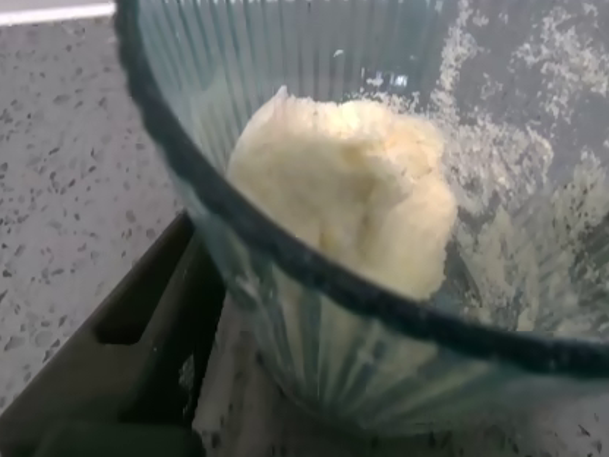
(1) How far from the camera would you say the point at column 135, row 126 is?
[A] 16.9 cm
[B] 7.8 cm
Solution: A
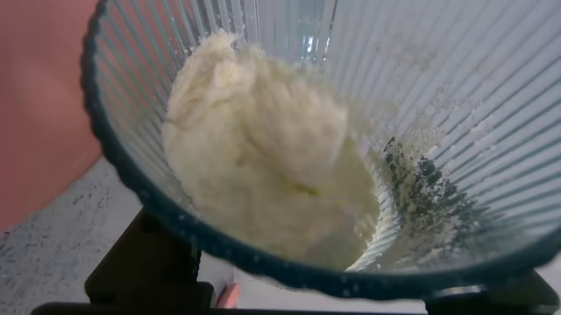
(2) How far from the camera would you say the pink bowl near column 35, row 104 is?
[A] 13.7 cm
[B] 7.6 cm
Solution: A
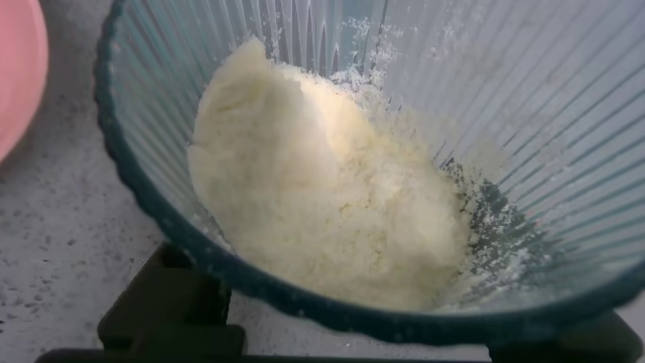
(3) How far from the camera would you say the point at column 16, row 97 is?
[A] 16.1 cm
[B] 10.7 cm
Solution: B
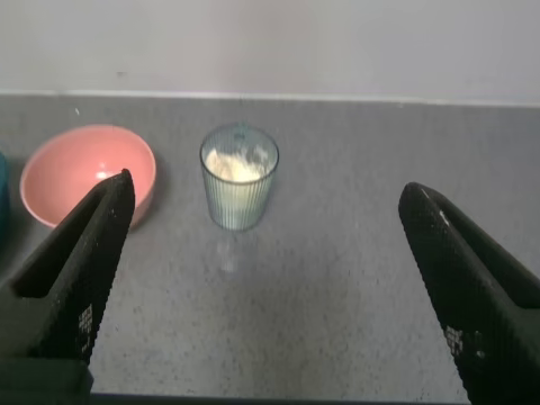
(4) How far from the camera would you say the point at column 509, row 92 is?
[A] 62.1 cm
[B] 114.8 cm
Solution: A
